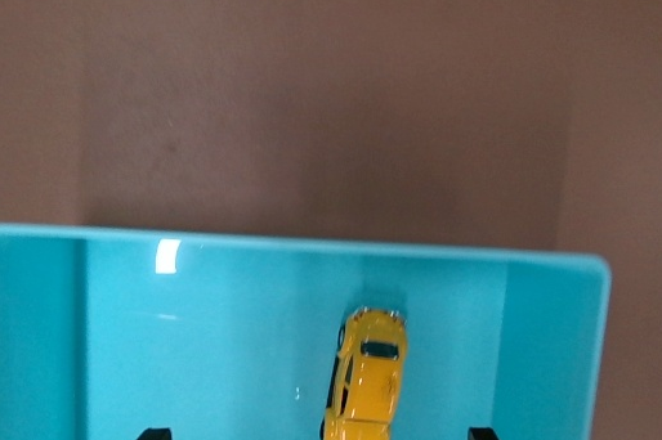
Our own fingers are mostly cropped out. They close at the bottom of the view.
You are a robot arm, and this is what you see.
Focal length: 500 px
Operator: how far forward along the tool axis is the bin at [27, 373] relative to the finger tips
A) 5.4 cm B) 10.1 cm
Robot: B)
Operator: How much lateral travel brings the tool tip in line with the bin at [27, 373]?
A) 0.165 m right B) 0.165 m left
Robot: B)
